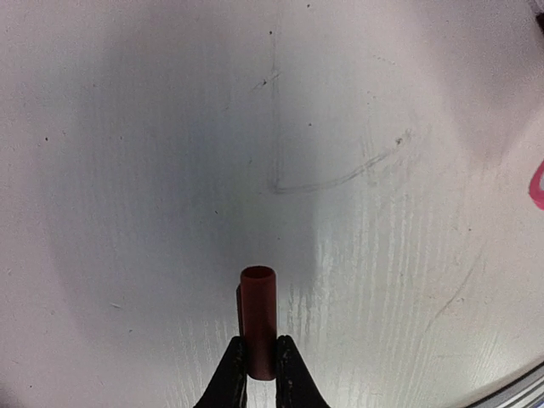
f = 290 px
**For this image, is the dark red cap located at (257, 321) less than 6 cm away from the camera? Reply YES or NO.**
NO.

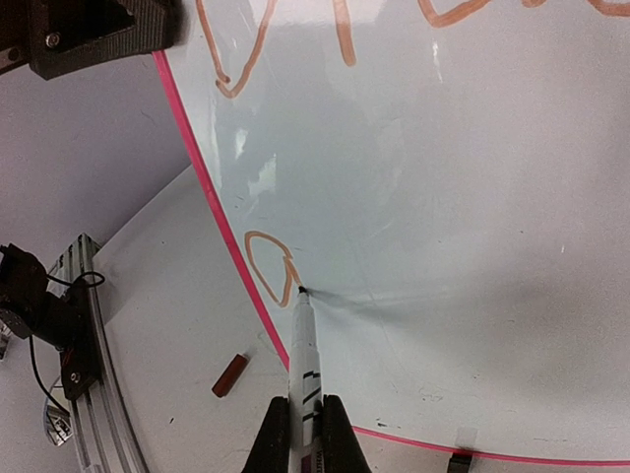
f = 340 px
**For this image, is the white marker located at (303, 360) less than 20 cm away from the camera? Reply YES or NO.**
YES.

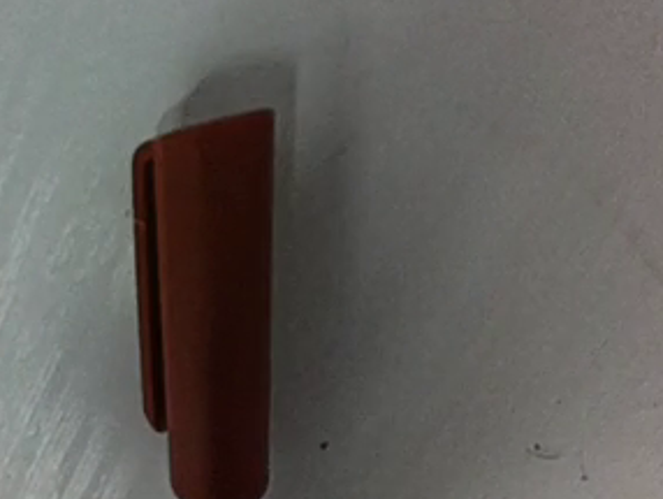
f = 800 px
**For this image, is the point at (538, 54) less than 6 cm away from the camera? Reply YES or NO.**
NO.

